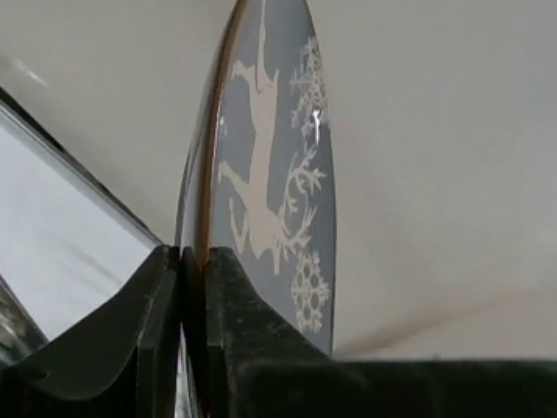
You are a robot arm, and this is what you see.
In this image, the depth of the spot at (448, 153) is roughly 80.1 cm.
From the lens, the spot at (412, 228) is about 91.2 cm away.
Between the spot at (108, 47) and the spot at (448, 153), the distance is 45.2 cm.
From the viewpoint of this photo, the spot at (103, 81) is 59.6 cm away.
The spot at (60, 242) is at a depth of 56.4 cm.
